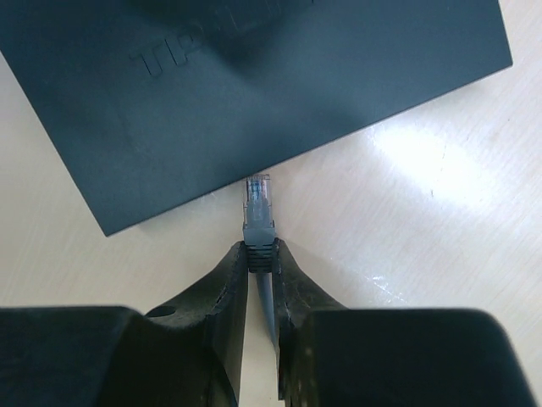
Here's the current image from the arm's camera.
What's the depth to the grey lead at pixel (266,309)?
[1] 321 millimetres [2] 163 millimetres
[2] 163 millimetres

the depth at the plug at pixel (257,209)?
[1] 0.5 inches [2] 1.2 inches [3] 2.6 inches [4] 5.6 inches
[4] 5.6 inches

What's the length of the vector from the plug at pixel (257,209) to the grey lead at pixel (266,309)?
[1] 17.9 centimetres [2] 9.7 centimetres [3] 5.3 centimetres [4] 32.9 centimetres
[3] 5.3 centimetres

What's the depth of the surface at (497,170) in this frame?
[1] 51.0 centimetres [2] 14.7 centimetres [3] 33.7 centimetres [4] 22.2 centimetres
[2] 14.7 centimetres

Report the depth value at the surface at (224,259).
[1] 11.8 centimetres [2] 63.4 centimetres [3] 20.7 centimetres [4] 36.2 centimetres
[1] 11.8 centimetres

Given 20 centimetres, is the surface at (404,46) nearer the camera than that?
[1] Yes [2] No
[1] Yes

